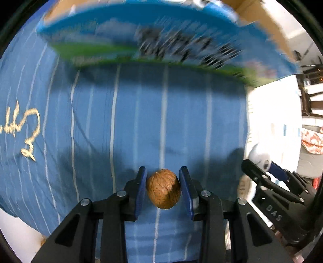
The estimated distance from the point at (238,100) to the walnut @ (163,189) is 17.3 centimeters.
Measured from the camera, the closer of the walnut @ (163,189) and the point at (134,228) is the walnut @ (163,189).
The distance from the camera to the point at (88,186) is 14.3 centimeters.
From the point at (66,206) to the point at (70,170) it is 7.3 centimeters.
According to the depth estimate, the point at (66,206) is 13.6 centimeters from the camera.
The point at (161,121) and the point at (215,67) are 11.8 centimeters apart.
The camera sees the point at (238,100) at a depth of 16.7 centimeters.
